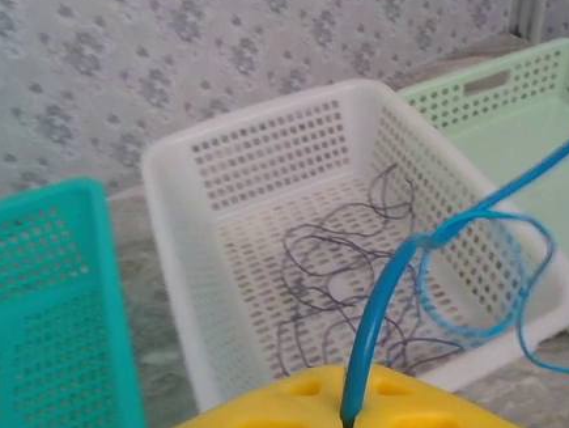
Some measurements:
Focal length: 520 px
1. Could you figure out which of the surface at (543, 325) and the surface at (101, 228) is farther away?
the surface at (101, 228)
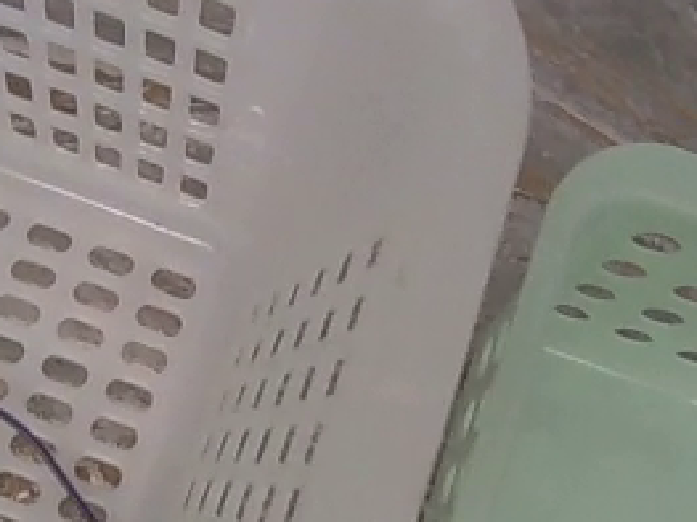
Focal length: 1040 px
2. Could you figure out which of the surface at (608, 518) and the surface at (327, 488) is farther away?
the surface at (608, 518)
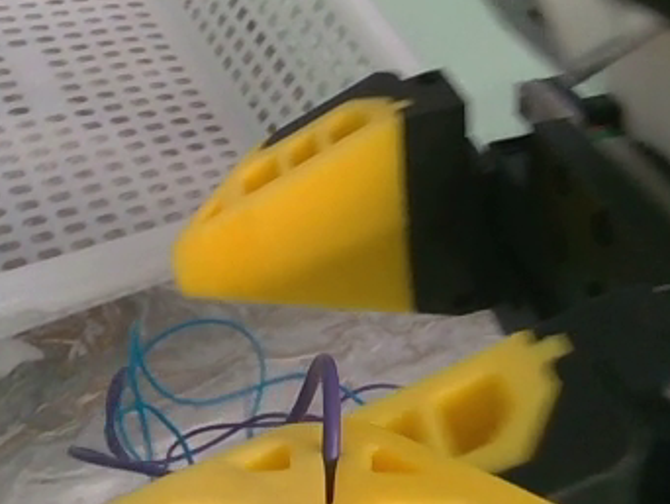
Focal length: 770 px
3. Could you figure out which of the surface at (143, 244) and the surface at (451, 106) is farther away?
the surface at (143, 244)
